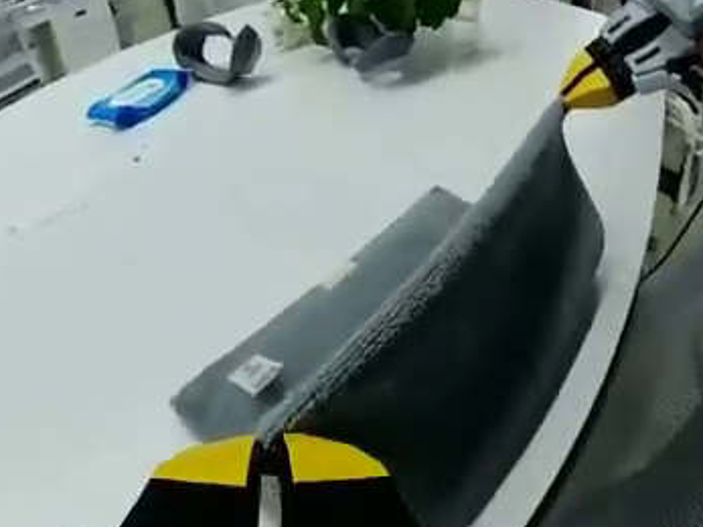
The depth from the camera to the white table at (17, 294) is 34.7 centimeters.
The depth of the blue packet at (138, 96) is 61.7 centimeters.
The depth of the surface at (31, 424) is 25.6 centimeters.
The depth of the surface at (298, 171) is 48.9 centimeters.
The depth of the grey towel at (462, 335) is 18.5 centimeters.
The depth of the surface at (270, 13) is 75.0 centimeters.
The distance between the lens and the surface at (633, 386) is 29.1 centimeters.
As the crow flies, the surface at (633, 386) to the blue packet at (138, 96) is 77.6 centimeters.
